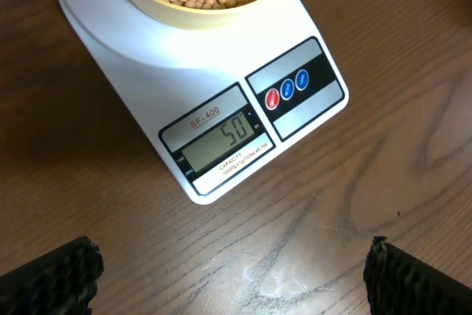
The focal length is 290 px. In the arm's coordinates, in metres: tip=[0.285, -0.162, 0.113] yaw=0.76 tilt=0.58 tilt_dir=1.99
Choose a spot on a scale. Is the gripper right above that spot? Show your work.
Scale: pixel (215, 96)
Where the gripper would land: (200, 217)
Offset right in the image ≈ 0.007 m
Offset up in the image ≈ 0.084 m
Image right, in the arm's axes = (cos(yaw), sin(yaw)) = (cos(0.76), sin(0.76)) = (0.725, 0.689)
Image up, in the arm's axes = (-sin(yaw), cos(yaw)) = (-0.689, 0.725)
Move = offset right × image right + offset up × image up = 0.007 × (0.725, 0.689) + 0.084 × (-0.689, 0.725) = (-0.053, 0.066) m
Goal = tip + move = (0.285, -0.162) + (-0.053, 0.066) = (0.232, -0.096) m
Length of the move = √((-0.053)² + 0.066²) = 0.085 m
Lined up (within 0.02 m)? 0.085 ≥ 0.02, so no
